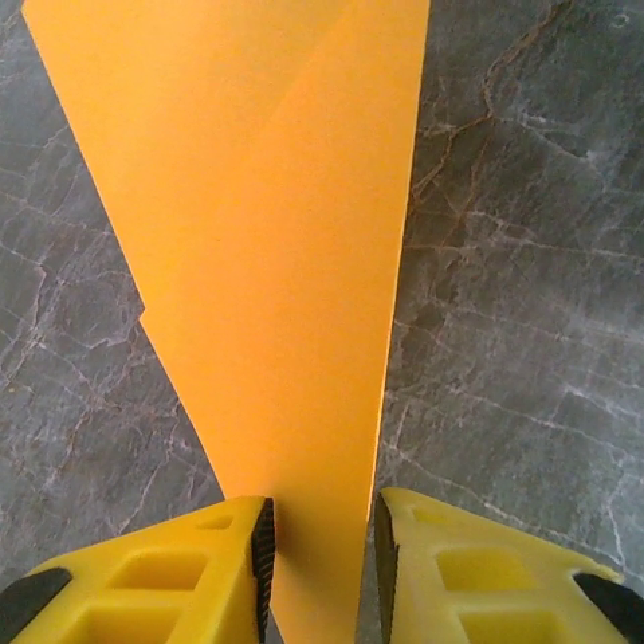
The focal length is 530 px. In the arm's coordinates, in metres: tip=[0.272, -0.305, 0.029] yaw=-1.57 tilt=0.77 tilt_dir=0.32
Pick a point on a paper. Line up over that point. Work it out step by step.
Paper: at (277, 242)
Spot straight below the gripper: (335, 513)
Error right in the picture ~ -0.014 m
Error up in the picture ~ 0.061 m
Picture right, in the arm's axes = (cos(yaw), sin(yaw)) = (cos(-1.57), sin(-1.57)) = (0.001, -1.000)
Picture up, in the arm's axes = (-sin(yaw), cos(yaw)) = (1.000, 0.001)
Move = error right * picture right + error up * picture up = -0.014 * (0.001, -1.000) + 0.061 * (1.000, 0.001) = (0.061, 0.014) m
Goal = tip + move = (0.272, -0.305) + (0.061, 0.014) = (0.333, -0.291) m
Distance to move = sqrt(0.061**2 + 0.014**2) = 0.063 m
Lined up to begin with (within 0.02 m)? 0.063 >= 0.02, so no
